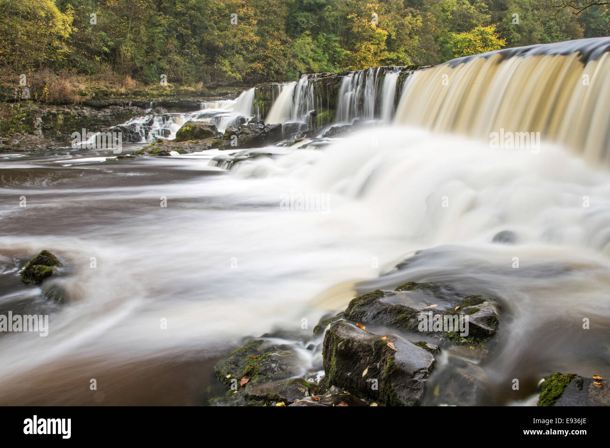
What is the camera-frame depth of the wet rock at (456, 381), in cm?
239.6
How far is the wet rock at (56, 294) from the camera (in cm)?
413.7
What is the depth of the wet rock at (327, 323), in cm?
341.8
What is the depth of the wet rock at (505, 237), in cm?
516.8
